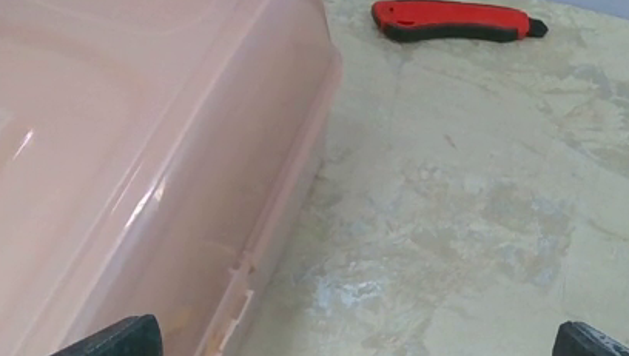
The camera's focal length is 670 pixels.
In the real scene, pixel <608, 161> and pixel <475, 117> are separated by 11.7 cm, point to point.
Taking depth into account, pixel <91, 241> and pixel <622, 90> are 47.7 cm apart.
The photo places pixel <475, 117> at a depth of 56.5 cm.
